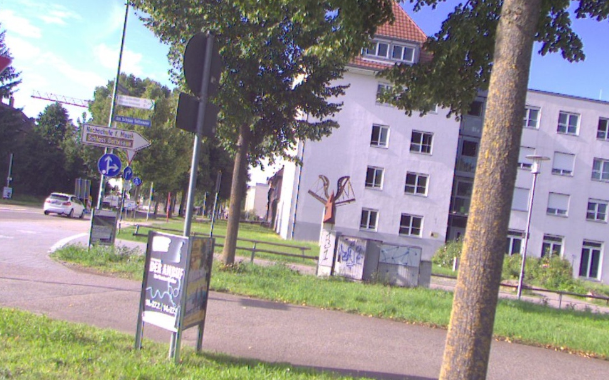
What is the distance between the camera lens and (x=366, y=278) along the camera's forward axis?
681 inches

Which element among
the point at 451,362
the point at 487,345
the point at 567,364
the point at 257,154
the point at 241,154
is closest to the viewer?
the point at 487,345

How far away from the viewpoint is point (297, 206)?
4047 centimetres

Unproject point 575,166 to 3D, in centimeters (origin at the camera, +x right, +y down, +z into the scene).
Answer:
(1855, -151, 4206)

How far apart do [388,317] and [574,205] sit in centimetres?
3554

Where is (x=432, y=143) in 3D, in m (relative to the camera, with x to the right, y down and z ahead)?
(8.61, -3.00, 41.52)

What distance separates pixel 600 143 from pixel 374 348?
39.6 m

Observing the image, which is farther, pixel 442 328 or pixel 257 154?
pixel 257 154

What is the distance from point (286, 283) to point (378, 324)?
14.4 ft

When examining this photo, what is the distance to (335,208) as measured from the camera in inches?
1475

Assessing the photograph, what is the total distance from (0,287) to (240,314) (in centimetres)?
364

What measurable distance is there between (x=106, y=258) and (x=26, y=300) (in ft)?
19.5

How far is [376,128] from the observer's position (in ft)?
147

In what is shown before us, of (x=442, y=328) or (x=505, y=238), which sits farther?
(x=442, y=328)

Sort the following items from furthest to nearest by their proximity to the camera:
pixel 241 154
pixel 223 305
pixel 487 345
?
pixel 241 154, pixel 223 305, pixel 487 345

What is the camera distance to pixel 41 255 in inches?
584

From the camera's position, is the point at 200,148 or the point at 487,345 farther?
the point at 200,148

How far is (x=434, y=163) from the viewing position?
41332mm

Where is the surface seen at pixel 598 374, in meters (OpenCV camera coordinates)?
(3.90, 2.36, 7.96)

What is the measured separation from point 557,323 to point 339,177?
2929 centimetres

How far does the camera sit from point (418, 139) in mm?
47261

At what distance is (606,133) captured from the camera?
4239 centimetres

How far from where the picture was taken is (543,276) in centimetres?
3202
